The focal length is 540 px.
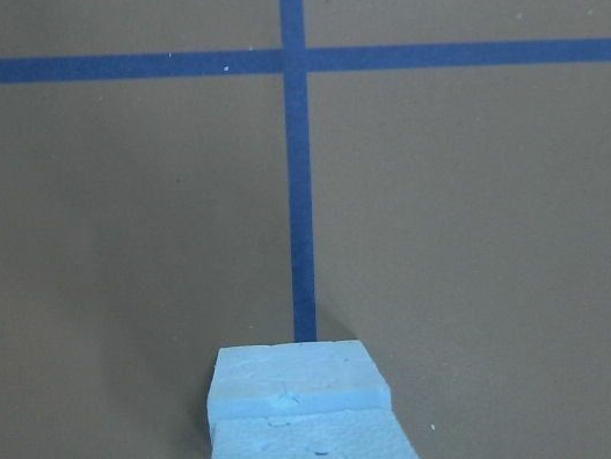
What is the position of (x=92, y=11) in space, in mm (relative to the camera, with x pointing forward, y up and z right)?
(217, 90, -88)

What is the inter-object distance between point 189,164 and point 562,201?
0.166m

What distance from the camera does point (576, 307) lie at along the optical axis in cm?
25.1

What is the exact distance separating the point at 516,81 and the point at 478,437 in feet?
0.530

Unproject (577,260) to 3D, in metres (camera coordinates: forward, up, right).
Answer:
(0.249, -0.014, 0.123)

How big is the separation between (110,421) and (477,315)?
16.9cm

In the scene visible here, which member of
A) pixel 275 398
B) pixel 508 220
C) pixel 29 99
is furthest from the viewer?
pixel 508 220

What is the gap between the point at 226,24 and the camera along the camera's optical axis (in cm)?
22.3

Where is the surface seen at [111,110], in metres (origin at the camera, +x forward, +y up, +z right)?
(0.222, 0.050, -0.081)

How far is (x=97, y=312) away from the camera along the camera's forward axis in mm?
229

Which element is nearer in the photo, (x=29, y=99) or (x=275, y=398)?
(x=275, y=398)

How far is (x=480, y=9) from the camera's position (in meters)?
0.234

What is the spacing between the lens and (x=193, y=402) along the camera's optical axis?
0.777 ft

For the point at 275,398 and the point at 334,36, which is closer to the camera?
the point at 275,398

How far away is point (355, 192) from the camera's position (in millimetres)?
235

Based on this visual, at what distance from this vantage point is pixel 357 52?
23.0 centimetres

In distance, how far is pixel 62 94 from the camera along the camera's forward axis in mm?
219

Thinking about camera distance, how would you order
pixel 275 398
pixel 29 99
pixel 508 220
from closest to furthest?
pixel 275 398 < pixel 29 99 < pixel 508 220

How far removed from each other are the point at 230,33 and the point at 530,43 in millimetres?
131

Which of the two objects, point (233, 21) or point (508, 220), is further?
point (508, 220)

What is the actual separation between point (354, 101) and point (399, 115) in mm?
21

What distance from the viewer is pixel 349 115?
232mm

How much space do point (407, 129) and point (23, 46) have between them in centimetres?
16.5
